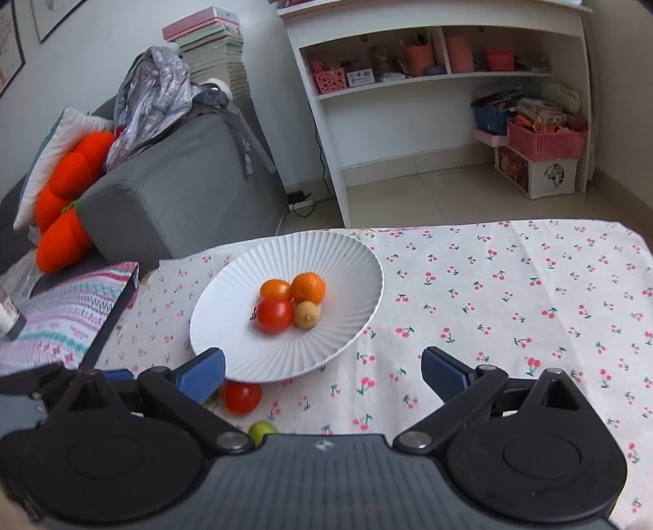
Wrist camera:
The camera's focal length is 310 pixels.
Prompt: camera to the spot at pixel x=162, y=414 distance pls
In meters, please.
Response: 0.064 m

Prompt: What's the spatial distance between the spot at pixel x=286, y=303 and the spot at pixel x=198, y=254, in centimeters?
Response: 25.5 cm

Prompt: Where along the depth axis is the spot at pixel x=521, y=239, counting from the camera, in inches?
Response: 13.0 in

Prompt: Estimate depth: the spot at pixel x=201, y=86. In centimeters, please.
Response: 66.3 cm

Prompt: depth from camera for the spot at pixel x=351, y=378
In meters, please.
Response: 0.262 m

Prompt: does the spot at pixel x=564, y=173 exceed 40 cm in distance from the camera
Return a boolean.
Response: true

